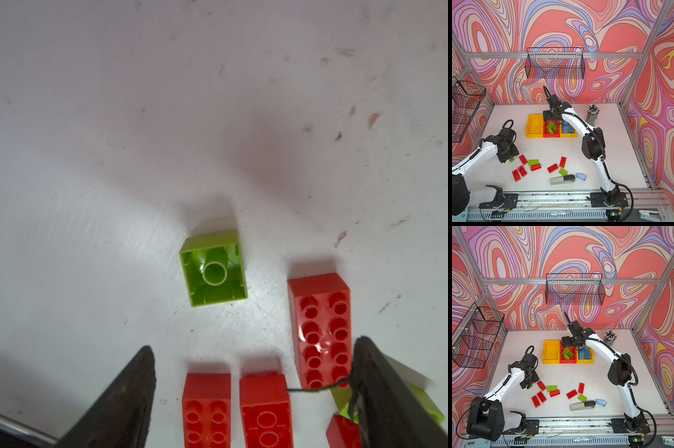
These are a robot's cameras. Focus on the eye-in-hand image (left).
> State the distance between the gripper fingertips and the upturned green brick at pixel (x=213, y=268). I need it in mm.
51 mm
